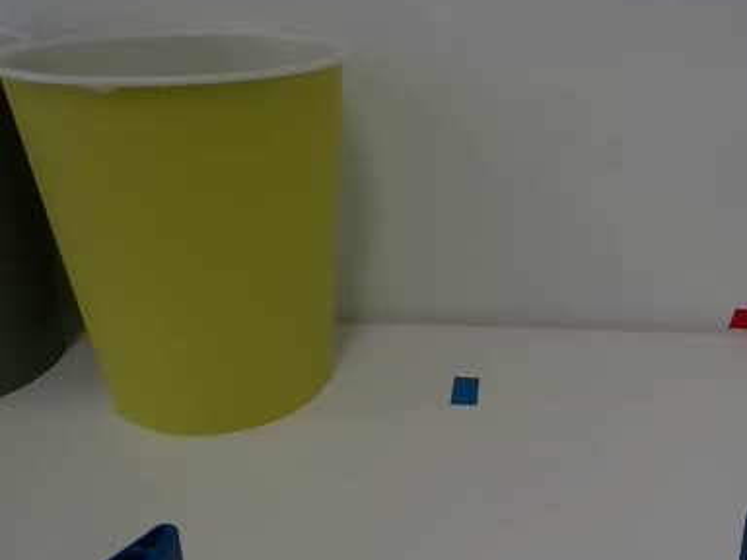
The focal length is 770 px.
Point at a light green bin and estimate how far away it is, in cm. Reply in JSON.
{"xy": [195, 238], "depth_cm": 42.8}
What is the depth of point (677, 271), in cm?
59.0
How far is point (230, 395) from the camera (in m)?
0.49
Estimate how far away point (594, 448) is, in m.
0.47
